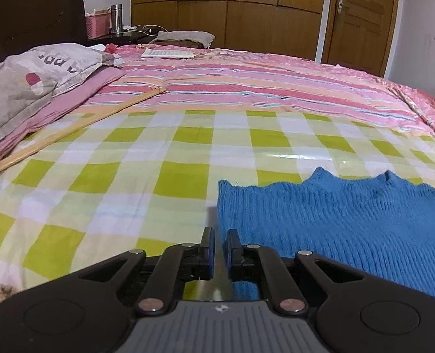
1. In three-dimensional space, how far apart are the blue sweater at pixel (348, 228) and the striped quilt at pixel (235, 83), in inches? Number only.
19.7
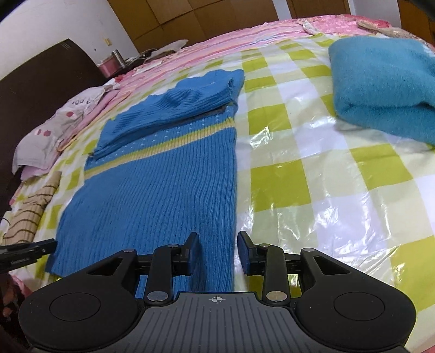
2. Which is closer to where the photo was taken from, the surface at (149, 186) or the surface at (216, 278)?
surface at (216, 278)
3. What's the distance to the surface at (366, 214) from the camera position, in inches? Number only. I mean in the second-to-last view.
8.4
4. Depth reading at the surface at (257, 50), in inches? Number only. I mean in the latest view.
19.6
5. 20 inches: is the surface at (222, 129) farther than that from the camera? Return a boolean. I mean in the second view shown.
false
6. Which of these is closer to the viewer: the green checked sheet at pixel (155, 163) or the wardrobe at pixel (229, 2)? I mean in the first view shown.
green checked sheet
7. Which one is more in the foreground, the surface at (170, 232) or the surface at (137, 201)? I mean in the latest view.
surface at (170, 232)
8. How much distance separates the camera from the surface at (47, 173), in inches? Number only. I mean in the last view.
22.3
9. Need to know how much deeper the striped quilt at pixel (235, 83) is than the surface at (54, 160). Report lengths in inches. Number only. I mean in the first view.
11.8
